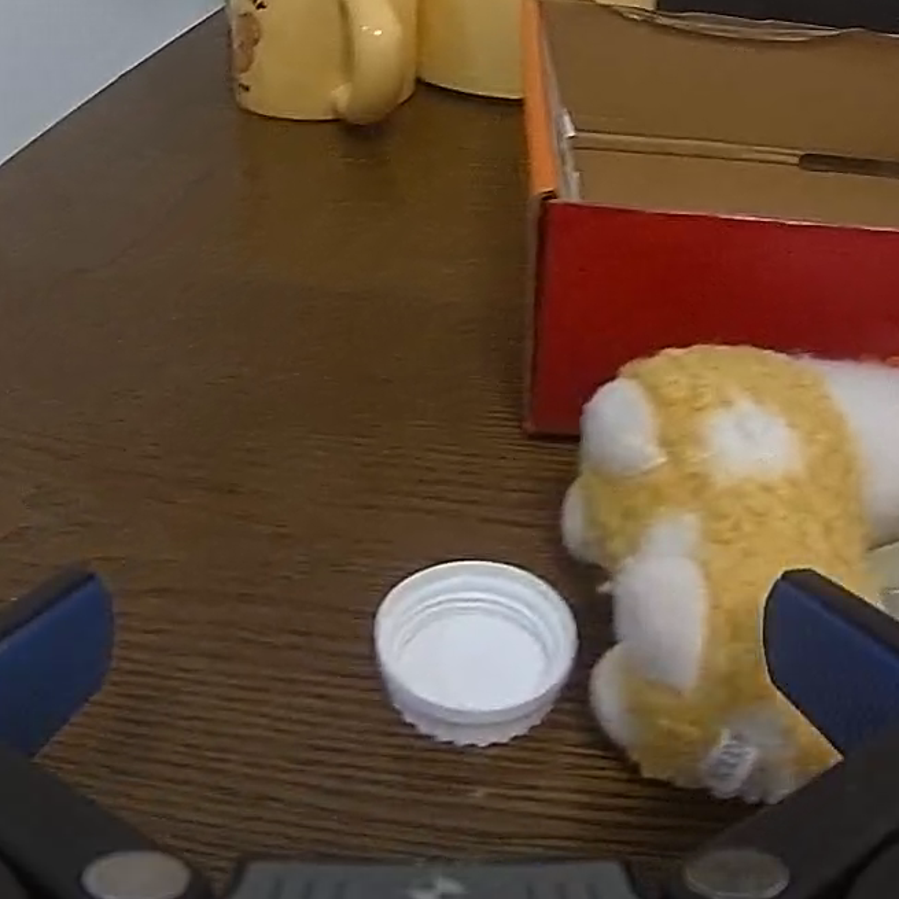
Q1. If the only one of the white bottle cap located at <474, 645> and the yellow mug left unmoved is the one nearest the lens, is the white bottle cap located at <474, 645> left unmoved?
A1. Yes.

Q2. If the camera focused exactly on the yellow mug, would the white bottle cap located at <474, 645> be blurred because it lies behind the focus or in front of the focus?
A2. In front of the focus.

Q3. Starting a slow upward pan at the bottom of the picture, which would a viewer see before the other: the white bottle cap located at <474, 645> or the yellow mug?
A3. The white bottle cap.

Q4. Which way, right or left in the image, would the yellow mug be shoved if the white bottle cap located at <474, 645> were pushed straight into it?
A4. Left.

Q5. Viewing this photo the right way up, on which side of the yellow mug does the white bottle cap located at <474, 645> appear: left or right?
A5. Right.

